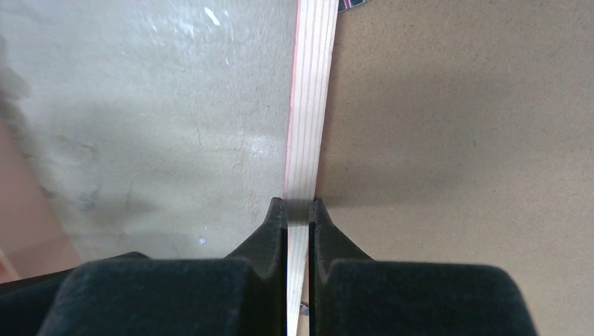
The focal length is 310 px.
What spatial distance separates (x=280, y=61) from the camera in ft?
0.54

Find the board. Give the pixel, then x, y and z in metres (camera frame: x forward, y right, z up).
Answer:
[455,140], at (0.179, 0.090, 0.019)

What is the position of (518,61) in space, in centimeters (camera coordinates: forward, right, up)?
(15.7, 11.3, 5.9)

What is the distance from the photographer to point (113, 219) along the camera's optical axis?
8.66 inches

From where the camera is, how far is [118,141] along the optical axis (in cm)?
19.1

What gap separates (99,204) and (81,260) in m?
0.06

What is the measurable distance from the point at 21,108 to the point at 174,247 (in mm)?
130

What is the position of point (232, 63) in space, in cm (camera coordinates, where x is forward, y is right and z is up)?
(16.5, -3.8, 6.0)

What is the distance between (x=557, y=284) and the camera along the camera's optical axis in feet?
0.75

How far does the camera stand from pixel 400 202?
0.20 m

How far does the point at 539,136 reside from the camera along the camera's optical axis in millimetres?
175

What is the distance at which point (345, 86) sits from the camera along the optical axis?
0.17m

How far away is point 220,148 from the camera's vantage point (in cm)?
18.9

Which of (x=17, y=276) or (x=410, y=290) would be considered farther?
(x=17, y=276)

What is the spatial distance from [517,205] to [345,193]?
0.371ft

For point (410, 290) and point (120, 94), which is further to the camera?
point (120, 94)

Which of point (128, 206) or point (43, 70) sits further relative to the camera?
point (128, 206)

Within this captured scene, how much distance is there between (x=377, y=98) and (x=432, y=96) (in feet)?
0.10

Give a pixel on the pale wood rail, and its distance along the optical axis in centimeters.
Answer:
(309,126), 15.6 centimeters
